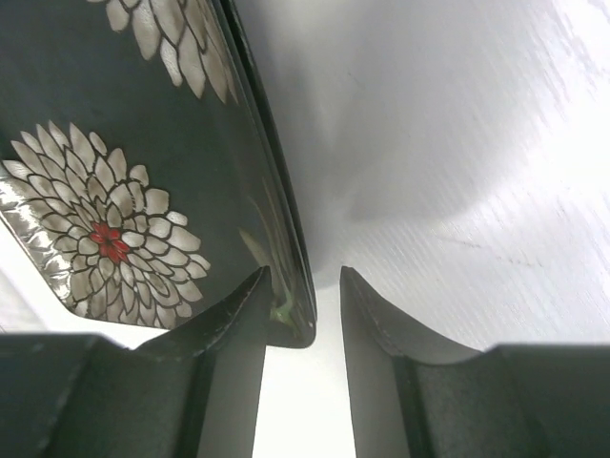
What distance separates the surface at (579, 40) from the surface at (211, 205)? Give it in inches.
6.0 inches.
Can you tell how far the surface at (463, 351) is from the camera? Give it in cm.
7.0 centimetres.
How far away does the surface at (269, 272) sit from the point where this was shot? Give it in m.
0.150 metres.
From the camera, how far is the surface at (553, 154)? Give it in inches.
4.8 inches.
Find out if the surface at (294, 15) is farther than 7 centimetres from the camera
Yes.
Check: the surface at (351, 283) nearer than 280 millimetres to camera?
Yes.
